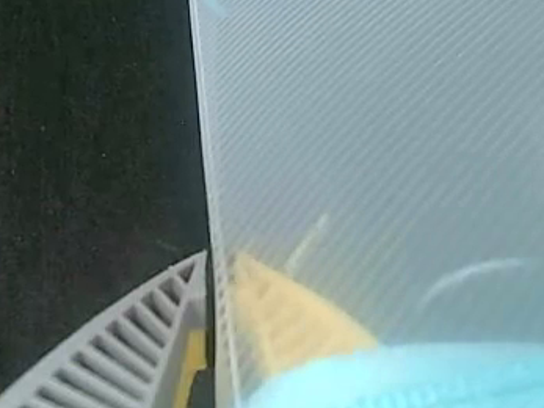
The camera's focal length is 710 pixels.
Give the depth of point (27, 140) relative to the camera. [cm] Around 23.9 cm
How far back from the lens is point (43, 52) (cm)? Around 23.1 cm
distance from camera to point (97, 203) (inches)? Around 9.7 in
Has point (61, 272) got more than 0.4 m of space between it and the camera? No
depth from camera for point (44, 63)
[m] Around 0.232 m
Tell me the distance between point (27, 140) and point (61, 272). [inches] Around 1.9 in
